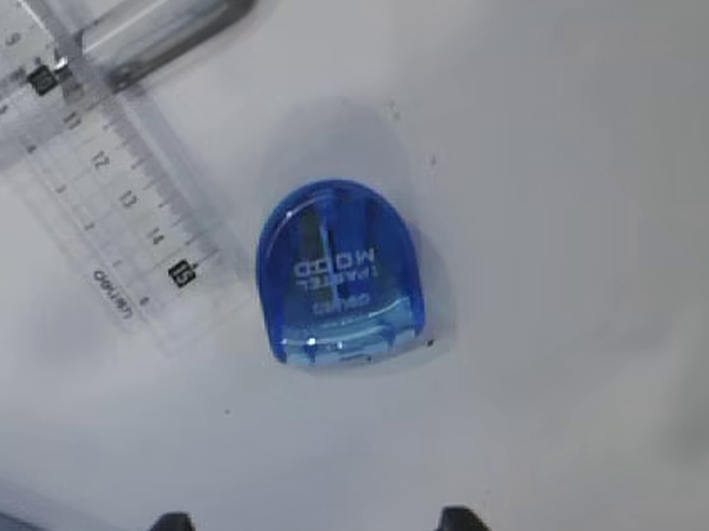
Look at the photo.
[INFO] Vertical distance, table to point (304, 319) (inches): 0.6
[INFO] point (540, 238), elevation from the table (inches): 0.0
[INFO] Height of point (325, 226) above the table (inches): 0.7
